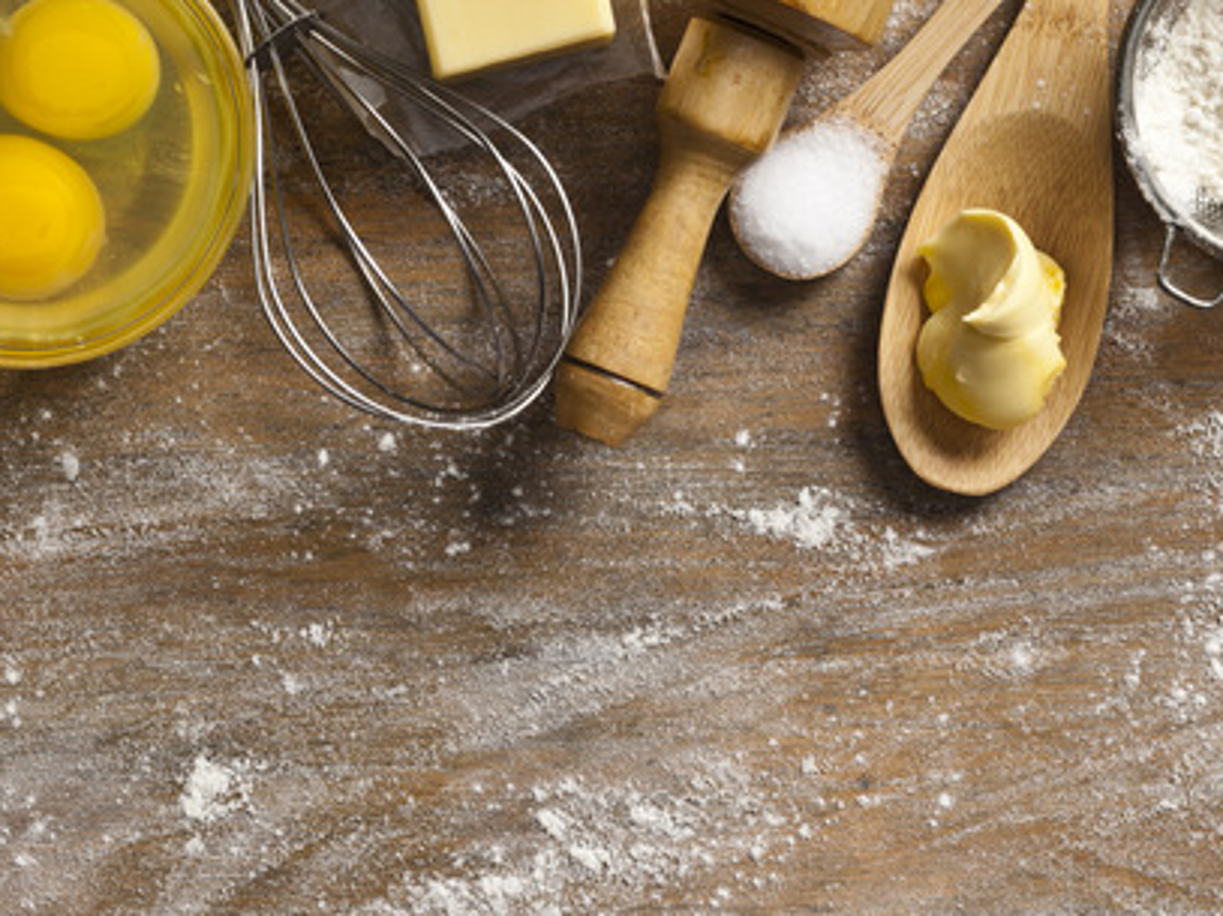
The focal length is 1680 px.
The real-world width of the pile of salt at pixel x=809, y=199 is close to 3.7 cm.
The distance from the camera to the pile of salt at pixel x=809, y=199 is 35.6 cm.
